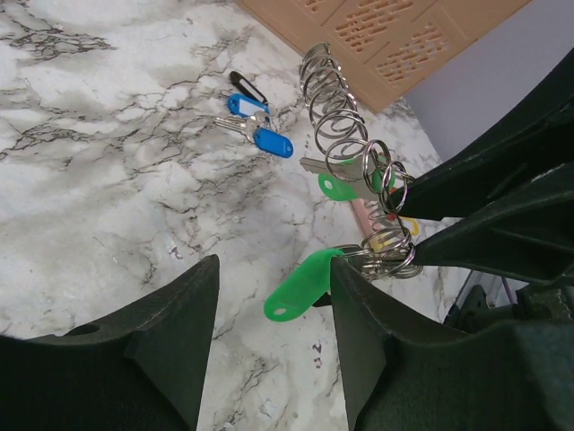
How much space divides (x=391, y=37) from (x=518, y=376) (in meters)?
0.489

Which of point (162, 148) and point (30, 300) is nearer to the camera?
point (30, 300)

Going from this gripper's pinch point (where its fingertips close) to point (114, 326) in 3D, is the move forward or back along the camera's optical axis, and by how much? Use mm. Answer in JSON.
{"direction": "back", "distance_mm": 72}

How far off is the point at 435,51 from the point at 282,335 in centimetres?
41.0

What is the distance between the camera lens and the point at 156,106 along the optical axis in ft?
0.898

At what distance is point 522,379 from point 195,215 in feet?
0.801

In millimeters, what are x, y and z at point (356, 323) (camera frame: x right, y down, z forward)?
(17, 27, 91)

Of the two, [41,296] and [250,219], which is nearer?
[41,296]

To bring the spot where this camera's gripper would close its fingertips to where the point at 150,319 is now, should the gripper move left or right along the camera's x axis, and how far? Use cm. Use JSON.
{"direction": "left", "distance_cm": 2.6}

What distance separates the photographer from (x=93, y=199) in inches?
8.41

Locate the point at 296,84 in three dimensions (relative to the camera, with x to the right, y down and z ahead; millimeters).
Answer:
(8, -165, 430)

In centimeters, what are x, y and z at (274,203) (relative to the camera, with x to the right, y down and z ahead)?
(-1.4, -1.5, 31.8)

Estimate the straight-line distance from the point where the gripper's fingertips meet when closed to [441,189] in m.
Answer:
0.096

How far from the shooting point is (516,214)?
0.492ft

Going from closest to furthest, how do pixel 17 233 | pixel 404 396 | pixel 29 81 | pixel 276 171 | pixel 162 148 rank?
pixel 404 396
pixel 17 233
pixel 29 81
pixel 162 148
pixel 276 171

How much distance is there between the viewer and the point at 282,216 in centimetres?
31.8

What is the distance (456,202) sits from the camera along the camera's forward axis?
0.191 metres

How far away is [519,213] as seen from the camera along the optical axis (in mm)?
150

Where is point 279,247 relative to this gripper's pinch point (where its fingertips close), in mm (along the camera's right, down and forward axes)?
(-2, 5, 151)

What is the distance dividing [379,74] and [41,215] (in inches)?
17.48

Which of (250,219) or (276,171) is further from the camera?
(276,171)

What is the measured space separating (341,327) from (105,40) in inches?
10.95

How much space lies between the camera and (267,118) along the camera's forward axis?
35.4cm

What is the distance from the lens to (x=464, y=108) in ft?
2.112

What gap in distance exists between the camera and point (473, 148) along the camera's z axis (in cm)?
17.6

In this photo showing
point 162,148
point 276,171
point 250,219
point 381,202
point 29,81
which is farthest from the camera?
point 276,171

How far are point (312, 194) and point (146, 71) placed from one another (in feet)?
0.608
